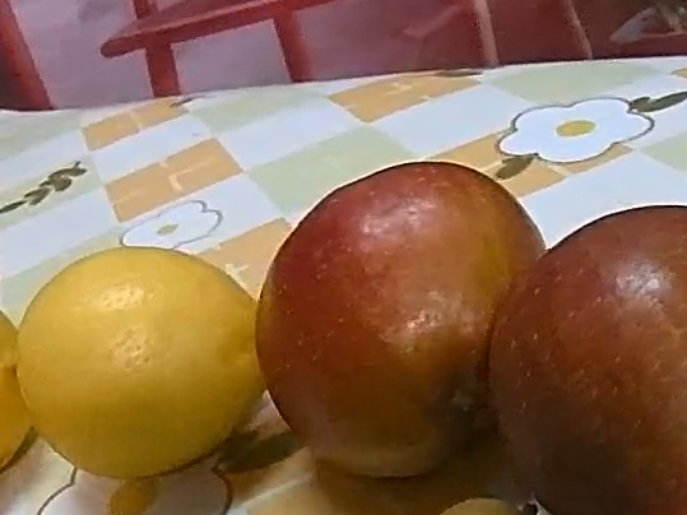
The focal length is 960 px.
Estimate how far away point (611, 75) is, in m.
0.376
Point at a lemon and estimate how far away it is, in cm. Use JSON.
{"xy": [137, 344], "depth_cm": 20.1}
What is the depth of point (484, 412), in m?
0.188
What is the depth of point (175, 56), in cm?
81.1
